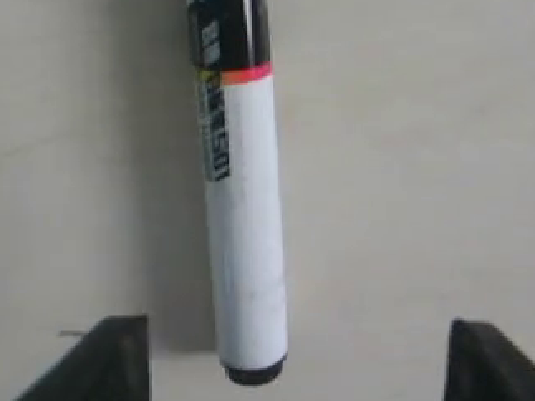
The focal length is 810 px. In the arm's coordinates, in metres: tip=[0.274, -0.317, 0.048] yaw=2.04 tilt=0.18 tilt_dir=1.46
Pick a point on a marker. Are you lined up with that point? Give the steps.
Marker: at (245, 232)
Going straight down, the gripper lands at: (273, 228)
Error right in the picture ~ -0.006 m
Error up in the picture ~ 0.000 m
Picture right, in the arm's axes = (cos(yaw), sin(yaw)) = (cos(2.04), sin(2.04)) = (-0.452, 0.892)
Picture up, in the arm's axes = (-sin(yaw), cos(yaw)) = (-0.892, -0.452)
Move = error right * picture right + error up * picture up = -0.006 * (-0.452, 0.892) + 0.000 * (-0.892, -0.452) = (0.003, -0.005) m
New position = tip + move = (0.274, -0.317) + (0.003, -0.005) = (0.277, -0.322) m
Length of the move = sqrt(0.003**2 + (-0.005)**2) = 0.006 m
Lined up (within 0.02 m)? 0.006 < 0.02, so yes
